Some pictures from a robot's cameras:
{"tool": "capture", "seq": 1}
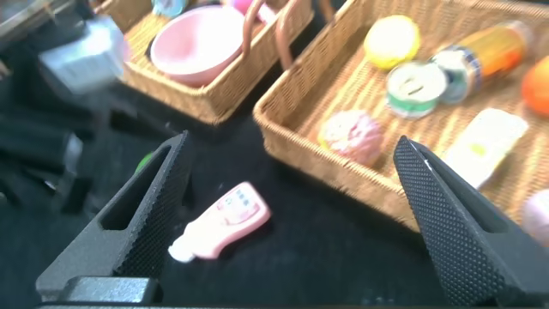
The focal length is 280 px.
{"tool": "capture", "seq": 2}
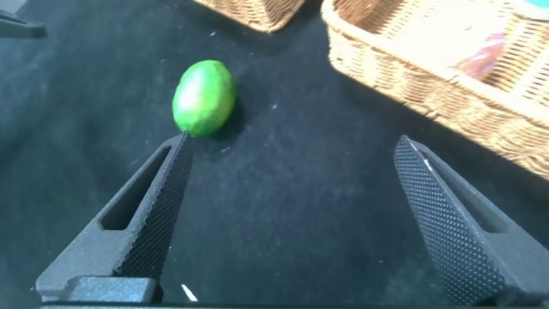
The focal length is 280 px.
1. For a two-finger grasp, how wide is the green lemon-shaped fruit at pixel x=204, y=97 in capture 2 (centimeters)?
Looks like 6.3 cm.
